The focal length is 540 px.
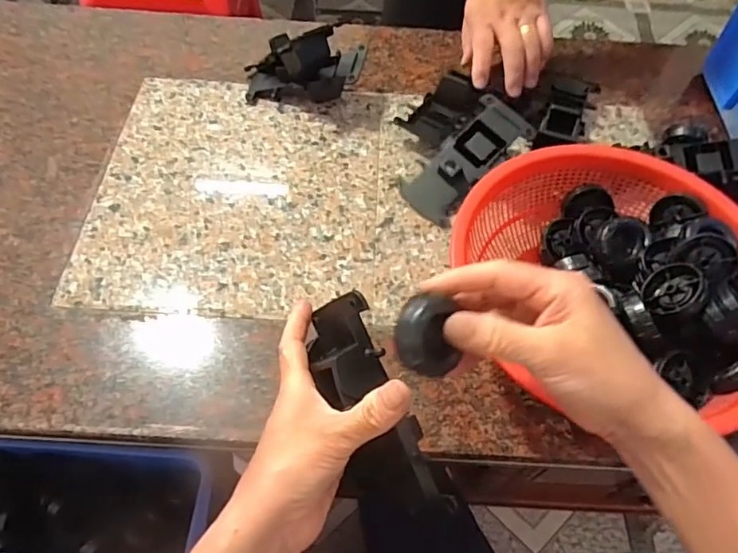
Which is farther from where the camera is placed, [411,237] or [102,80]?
[102,80]

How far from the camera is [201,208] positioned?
1.865ft

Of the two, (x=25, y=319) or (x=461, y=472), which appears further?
(x=461, y=472)

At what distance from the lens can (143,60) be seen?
69.8 cm

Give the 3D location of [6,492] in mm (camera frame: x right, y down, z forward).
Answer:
(-437, 261, 647)

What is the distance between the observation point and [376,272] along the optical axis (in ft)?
1.757

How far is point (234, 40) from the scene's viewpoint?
0.726m

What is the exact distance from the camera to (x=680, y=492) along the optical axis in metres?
0.290

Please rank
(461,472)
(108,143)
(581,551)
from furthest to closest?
(581,551), (461,472), (108,143)

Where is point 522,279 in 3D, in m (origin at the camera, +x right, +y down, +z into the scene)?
(0.085, 0.002, 0.298)

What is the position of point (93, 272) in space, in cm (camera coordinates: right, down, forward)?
(-26.7, -0.3, 52.0)

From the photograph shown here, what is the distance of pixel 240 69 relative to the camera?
2.265 feet

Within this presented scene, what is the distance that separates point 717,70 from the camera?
67.3 cm

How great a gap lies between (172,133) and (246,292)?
0.792 ft

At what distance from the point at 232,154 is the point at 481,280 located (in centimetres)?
40.9

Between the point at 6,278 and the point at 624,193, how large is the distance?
0.606 m

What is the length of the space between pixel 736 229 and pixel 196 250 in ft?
1.648

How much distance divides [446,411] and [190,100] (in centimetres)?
48.1

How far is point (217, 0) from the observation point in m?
1.060

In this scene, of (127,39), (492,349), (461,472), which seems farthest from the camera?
(461,472)

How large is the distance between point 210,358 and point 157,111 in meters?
0.339

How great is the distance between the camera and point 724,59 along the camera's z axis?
666mm

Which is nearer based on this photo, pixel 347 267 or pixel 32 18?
pixel 347 267
